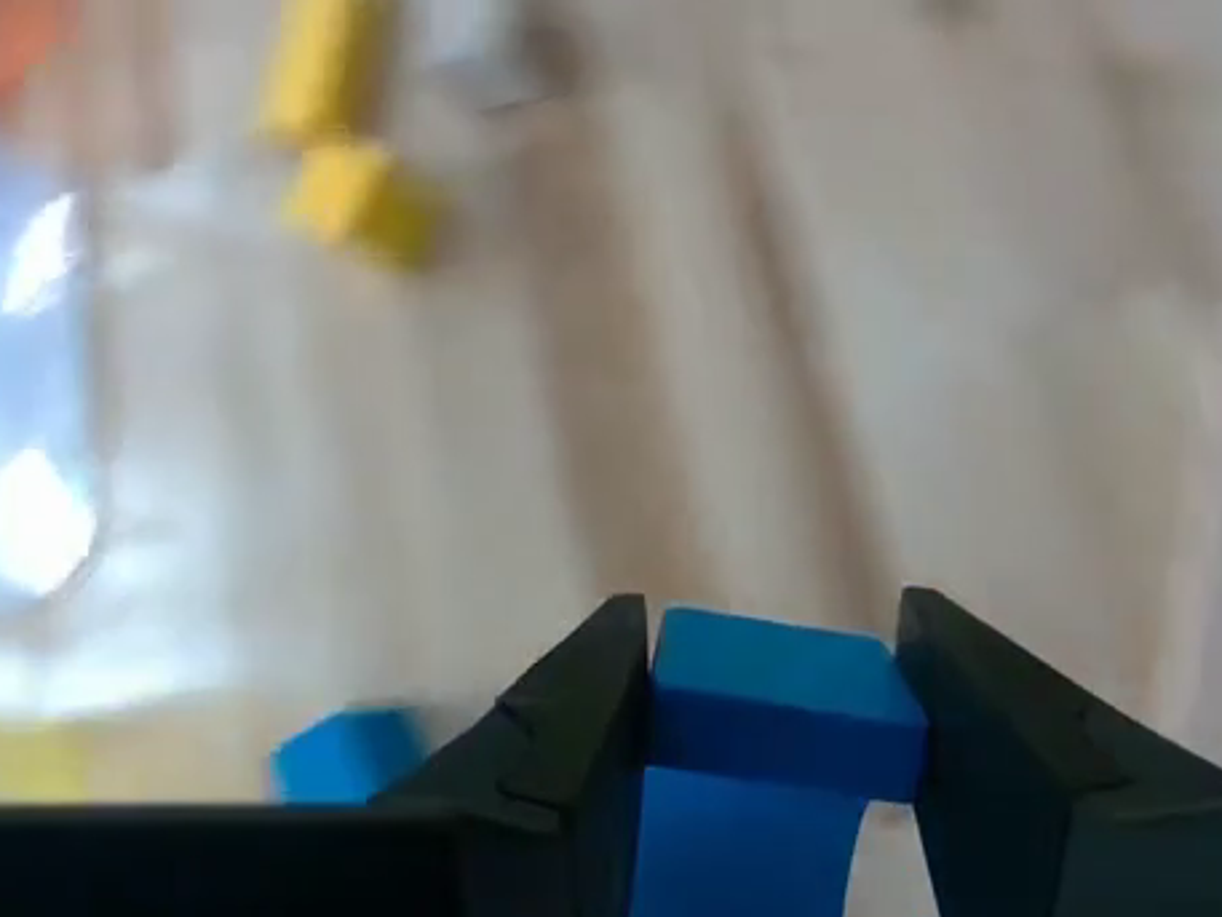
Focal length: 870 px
<question>Please, the length of the blue block at (x=784, y=707) in inches?</question>
<answer>1.1 in</answer>
<question>Find the depth of the blue block at (x=784, y=707). Give it in inches.</question>
<answer>3.4 in</answer>
